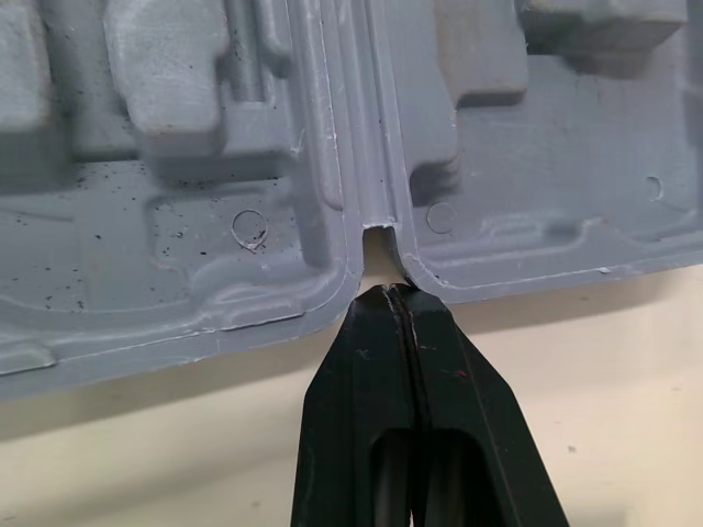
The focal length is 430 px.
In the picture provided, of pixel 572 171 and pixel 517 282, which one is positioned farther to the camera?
pixel 572 171

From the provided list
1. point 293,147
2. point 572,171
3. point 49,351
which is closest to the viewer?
point 49,351

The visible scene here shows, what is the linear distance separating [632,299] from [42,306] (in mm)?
163

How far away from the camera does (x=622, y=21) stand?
0.118m

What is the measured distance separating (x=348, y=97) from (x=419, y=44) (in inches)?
0.91

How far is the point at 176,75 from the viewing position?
0.084 metres

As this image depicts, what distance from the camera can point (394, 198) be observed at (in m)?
0.094

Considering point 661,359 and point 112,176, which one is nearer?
point 112,176

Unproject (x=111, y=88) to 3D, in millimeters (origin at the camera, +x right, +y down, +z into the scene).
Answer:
(-52, -38, 92)

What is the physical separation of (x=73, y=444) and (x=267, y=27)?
0.316ft

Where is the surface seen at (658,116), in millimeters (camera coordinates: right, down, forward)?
(103, -50, 142)

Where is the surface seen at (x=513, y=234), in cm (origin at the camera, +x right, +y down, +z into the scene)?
(4.5, -0.8, 11.8)

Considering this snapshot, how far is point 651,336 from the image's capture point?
0.465ft

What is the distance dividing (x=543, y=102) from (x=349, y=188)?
0.072 meters

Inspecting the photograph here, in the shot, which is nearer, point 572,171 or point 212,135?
point 212,135

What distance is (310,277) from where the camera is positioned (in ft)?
0.310

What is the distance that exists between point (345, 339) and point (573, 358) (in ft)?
0.287

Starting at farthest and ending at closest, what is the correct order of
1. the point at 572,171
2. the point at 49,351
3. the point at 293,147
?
the point at 572,171
the point at 293,147
the point at 49,351

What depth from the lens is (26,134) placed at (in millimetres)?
78

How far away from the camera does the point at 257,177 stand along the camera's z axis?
103mm

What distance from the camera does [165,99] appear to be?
0.275 ft

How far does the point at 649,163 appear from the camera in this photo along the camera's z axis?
0.140 metres

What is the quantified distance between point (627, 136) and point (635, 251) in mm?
42
